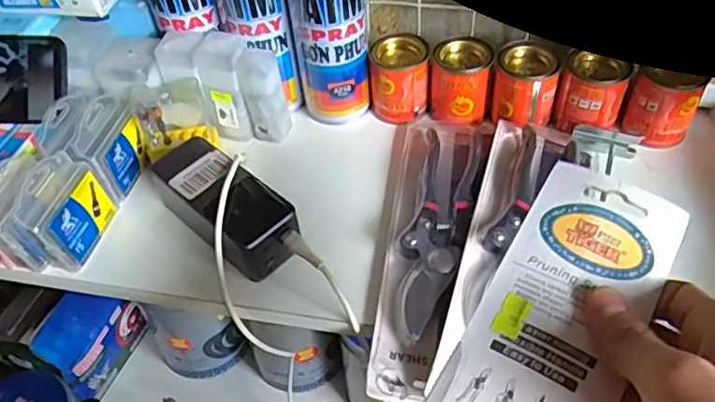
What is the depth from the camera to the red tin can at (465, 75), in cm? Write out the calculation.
Edges: (462, 36), (462, 124)
Physical size across the view: about 8.1 cm
Size in the image = 124 - 36 = 88 px
Focal length: about 610 px
Depth = focal length * physical size / size in the image = 610 * 8.1 / 88 = 56.1 cm
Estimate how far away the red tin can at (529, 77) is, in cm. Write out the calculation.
Edges: (525, 40), (525, 124)
Physical size across the view: about 7.6 cm
Size in the image = 124 - 40 = 84 px
Depth = focal length * physical size / size in the image = 610 * 7.6 / 84 = 55.2 cm
